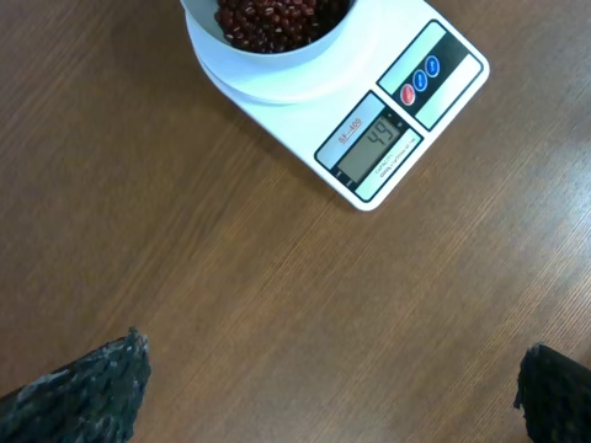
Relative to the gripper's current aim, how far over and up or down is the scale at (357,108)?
1.3 cm to the right, 1.6 cm up
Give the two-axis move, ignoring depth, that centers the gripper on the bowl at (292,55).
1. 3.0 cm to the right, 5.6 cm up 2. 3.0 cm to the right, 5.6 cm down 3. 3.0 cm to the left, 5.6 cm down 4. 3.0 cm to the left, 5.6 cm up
4
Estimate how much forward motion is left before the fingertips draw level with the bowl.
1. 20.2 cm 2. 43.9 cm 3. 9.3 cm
1
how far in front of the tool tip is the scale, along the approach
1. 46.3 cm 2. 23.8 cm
2
